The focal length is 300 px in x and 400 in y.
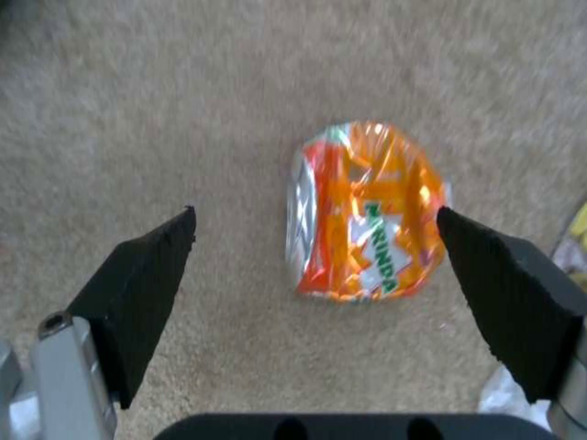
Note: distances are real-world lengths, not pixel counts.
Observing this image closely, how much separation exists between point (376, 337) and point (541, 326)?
142 millimetres

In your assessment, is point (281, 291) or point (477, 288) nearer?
point (477, 288)

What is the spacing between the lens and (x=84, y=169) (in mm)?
201

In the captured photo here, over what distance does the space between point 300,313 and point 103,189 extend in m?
0.152

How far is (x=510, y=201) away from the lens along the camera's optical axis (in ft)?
0.723

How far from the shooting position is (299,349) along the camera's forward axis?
0.208m

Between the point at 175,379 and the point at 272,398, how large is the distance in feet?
0.224

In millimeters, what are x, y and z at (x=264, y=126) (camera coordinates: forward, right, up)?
(209, -20, 51)

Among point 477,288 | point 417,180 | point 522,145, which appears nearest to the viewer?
point 477,288

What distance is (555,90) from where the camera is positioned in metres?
0.224

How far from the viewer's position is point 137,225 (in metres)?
0.203

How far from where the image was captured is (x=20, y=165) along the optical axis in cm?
19.8

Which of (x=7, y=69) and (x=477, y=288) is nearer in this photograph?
(x=477, y=288)

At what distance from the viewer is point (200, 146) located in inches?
8.09

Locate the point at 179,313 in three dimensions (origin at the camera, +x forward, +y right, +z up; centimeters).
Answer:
(20.3, -7.8, -4.7)

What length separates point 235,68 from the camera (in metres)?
0.208

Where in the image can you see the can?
(367, 211)

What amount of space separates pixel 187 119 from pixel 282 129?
0.219 ft
